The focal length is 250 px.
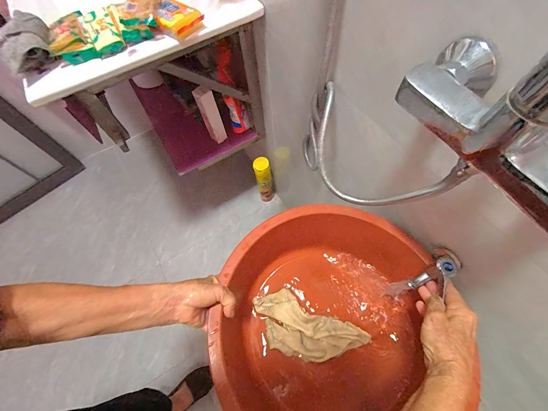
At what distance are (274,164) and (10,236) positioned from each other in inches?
50.07

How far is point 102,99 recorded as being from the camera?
532 mm

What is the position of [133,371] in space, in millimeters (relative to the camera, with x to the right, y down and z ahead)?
(-516, 609, 931)

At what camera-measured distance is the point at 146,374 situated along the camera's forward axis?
3.031 feet

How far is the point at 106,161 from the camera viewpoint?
1.42 m

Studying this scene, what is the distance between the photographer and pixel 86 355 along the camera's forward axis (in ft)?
3.21

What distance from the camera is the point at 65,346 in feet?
3.29

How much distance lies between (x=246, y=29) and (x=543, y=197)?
0.65 m

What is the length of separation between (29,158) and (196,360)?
1188mm

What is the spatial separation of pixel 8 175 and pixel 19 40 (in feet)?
3.67

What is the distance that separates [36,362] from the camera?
3.218ft

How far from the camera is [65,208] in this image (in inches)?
50.85

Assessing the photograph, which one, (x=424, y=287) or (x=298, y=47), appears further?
(x=298, y=47)

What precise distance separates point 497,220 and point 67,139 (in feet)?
5.71

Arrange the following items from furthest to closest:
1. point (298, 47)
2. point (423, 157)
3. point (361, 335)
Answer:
point (298, 47) > point (361, 335) > point (423, 157)

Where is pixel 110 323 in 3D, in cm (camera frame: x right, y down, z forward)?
(-20.0, 14.4, 31.0)

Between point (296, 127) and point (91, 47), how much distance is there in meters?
0.62

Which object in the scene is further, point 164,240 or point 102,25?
point 164,240

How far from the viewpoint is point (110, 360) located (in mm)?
949

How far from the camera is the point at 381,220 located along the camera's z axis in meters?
0.46

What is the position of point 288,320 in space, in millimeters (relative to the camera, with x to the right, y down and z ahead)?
(27, 211, 464)

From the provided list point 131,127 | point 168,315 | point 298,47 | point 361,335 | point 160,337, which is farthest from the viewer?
point 131,127
